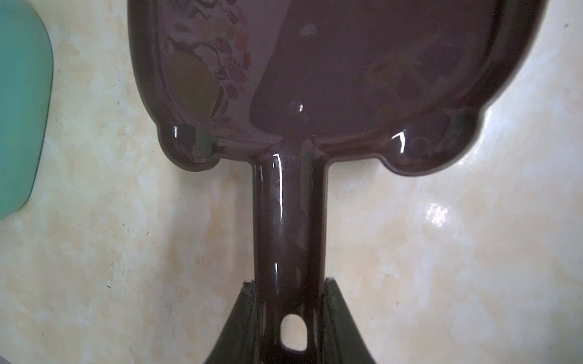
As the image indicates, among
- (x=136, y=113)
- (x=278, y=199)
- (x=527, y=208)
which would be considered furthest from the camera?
(x=136, y=113)

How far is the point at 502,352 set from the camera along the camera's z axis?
0.404 feet

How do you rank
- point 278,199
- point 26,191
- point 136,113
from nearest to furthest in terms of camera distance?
point 278,199
point 136,113
point 26,191

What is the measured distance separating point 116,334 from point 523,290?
0.280 meters

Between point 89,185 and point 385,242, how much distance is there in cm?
21.7

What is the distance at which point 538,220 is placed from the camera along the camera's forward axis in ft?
0.358

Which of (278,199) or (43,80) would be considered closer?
(278,199)

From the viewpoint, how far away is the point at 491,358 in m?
0.125

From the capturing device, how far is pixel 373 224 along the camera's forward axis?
12.6cm

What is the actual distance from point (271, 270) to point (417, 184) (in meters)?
0.085

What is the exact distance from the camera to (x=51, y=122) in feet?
0.555

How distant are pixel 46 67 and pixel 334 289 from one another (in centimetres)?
23.7

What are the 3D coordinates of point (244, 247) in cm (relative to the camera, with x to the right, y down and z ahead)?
(-3.1, 4.0, 14.8)

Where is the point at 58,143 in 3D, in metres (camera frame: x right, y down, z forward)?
(-0.186, -0.029, 0.171)

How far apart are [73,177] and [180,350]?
0.500ft

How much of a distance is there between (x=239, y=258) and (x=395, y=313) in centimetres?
9.7

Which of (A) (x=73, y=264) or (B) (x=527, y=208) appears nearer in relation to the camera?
(B) (x=527, y=208)

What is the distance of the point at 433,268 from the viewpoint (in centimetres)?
12.3

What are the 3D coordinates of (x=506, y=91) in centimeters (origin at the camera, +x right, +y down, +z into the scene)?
(9.9, -3.9, 10.3)

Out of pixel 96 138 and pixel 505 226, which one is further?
pixel 96 138

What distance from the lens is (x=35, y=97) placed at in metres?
0.154

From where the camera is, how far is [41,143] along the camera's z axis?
17.2 cm

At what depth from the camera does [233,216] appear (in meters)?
0.146
